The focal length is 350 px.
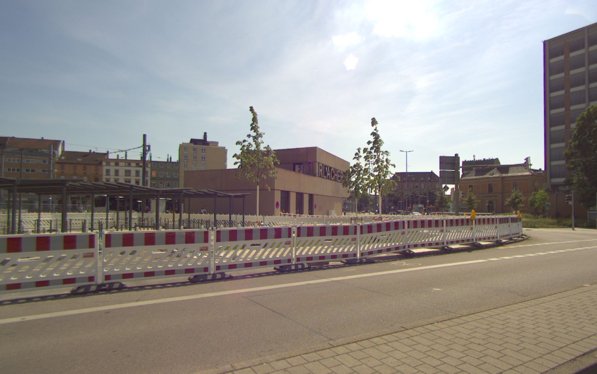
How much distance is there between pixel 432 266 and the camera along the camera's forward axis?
845cm

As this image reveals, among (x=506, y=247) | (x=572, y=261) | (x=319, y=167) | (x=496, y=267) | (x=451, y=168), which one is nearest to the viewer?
(x=496, y=267)

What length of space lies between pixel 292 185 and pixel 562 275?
77.8ft

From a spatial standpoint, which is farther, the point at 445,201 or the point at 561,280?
the point at 445,201

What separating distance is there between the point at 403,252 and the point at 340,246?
2.36 metres

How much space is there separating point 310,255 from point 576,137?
56.8m

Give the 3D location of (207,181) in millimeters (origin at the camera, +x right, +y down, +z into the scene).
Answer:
(-7803, -472, 29486)

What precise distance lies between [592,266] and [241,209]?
2270 centimetres

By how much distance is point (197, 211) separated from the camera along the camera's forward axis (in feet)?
84.0

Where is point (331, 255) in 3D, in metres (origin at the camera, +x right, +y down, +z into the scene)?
(0.90, 1.81, 9.54)

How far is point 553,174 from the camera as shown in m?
77.2

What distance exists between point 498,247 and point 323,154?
1038 inches

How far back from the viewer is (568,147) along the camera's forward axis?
51.2 meters

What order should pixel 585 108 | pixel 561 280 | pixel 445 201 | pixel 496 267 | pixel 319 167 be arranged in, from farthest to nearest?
pixel 445 201
pixel 585 108
pixel 319 167
pixel 496 267
pixel 561 280

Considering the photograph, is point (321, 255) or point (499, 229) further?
point (499, 229)

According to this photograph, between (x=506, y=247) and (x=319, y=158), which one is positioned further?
(x=319, y=158)

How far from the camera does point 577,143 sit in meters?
50.0

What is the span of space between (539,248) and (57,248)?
14.5m

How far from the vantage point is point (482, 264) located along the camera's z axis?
8.91 meters

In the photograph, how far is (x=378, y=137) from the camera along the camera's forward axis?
1793 centimetres

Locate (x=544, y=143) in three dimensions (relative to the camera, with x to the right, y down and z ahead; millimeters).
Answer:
(54117, -9087, 78522)

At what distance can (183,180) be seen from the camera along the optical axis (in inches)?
1199

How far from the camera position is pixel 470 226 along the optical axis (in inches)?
546
